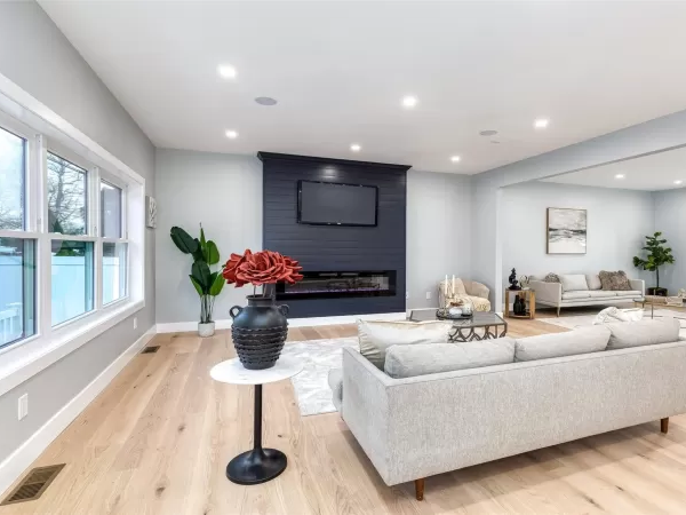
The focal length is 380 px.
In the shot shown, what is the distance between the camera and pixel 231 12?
235 centimetres

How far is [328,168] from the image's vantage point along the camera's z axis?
19.8ft

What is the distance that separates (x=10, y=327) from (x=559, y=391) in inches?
125

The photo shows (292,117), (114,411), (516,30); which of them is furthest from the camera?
(292,117)

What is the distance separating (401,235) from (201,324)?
3.35m

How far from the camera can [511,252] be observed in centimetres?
735

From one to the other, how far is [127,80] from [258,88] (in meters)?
1.08

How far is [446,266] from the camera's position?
700cm

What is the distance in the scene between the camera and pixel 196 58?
2950mm

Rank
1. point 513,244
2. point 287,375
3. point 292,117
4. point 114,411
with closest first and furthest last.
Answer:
point 287,375 < point 114,411 < point 292,117 < point 513,244

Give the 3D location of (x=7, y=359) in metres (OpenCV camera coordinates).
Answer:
(-1.83, 0.56, 2.26)

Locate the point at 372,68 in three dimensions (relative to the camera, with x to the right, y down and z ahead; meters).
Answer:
(0.24, -1.48, 2.96)

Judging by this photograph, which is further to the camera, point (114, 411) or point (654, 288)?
point (654, 288)

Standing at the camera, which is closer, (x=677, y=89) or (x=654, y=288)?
(x=677, y=89)

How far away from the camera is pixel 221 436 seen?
2550 millimetres

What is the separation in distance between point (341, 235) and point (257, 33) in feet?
12.4

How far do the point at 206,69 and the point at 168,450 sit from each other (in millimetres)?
2737

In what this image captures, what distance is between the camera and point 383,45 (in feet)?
8.59

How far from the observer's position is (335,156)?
5823 mm

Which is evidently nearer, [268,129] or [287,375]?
[287,375]

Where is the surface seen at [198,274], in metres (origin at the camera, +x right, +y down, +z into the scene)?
(-1.94, 0.22, 5.36)

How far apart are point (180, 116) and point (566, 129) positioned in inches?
171

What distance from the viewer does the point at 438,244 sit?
22.8ft
